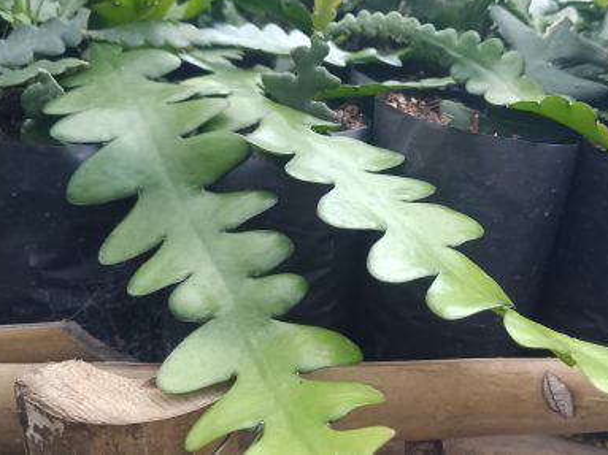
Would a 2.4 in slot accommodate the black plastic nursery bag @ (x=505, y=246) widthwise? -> no
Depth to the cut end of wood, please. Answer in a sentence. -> The camera is 26.9 in from the cut end of wood.
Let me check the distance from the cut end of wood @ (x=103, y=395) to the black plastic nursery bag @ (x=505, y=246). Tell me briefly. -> Close to 11.1 in.
